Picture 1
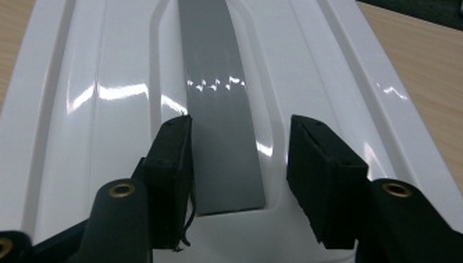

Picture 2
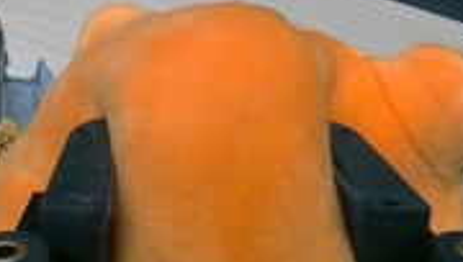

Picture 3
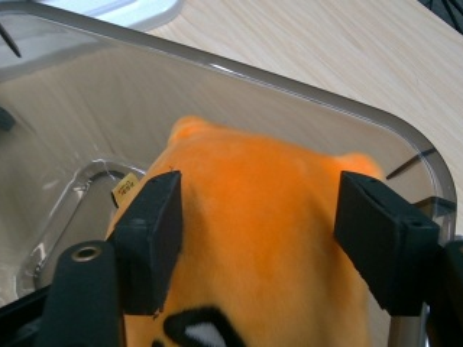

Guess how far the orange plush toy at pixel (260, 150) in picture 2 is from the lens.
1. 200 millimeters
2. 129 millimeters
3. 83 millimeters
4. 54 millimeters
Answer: 3.
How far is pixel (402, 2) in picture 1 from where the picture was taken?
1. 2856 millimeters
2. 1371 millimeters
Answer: 2.
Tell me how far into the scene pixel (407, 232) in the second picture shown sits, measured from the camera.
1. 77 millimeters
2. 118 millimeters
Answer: 1.
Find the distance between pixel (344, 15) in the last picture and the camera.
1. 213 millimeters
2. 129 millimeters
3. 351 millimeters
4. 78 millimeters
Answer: 3.
